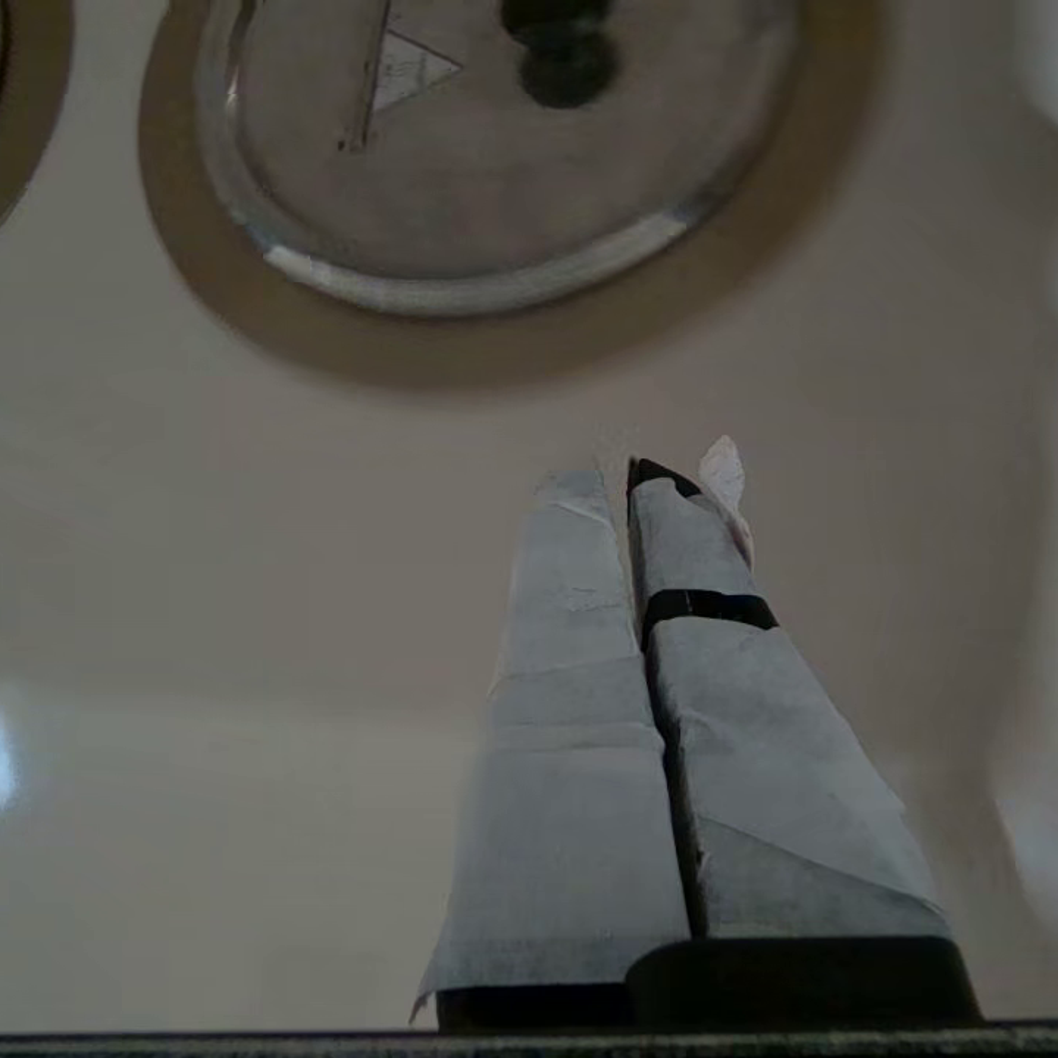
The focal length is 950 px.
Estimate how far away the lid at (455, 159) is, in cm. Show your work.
Real size ≈ 23.3 cm
Endpoints: (204, 159), (751, 159)
Apparent size = 751 − 204 = 547 px
Depth = focal length × real size ÷ apparent size = 950 × 23.3 ÷ 547 = 40.5 cm
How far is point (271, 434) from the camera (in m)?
0.377
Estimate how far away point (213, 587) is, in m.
0.362
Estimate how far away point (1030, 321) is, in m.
0.319
